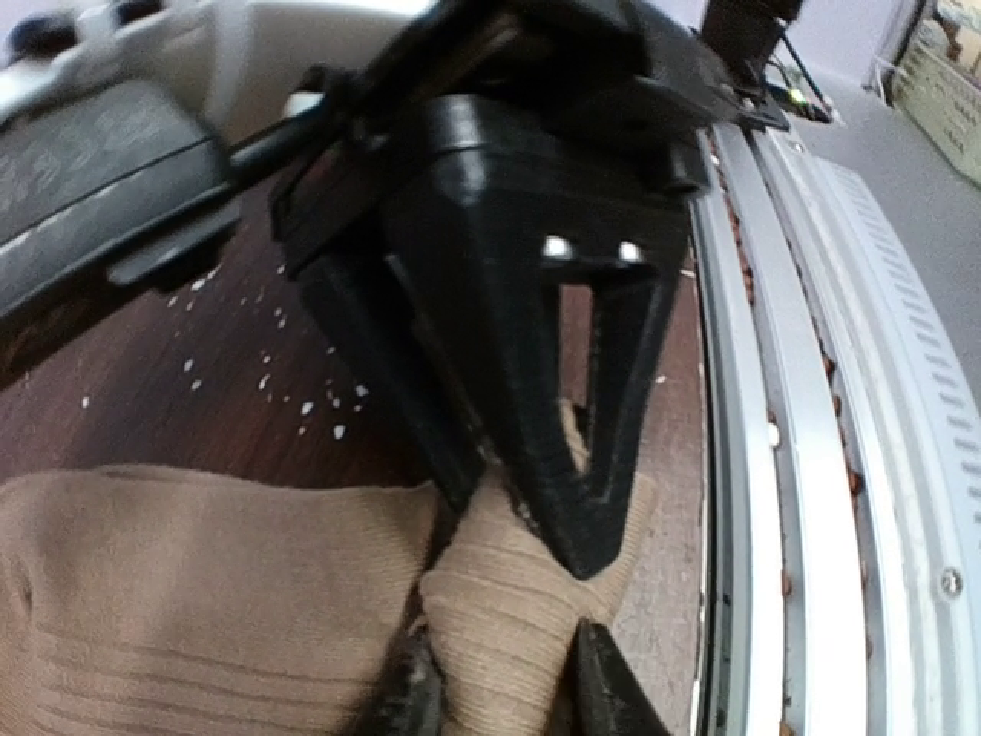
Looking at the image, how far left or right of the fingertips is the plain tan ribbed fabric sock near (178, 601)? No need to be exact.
left: 8 centimeters
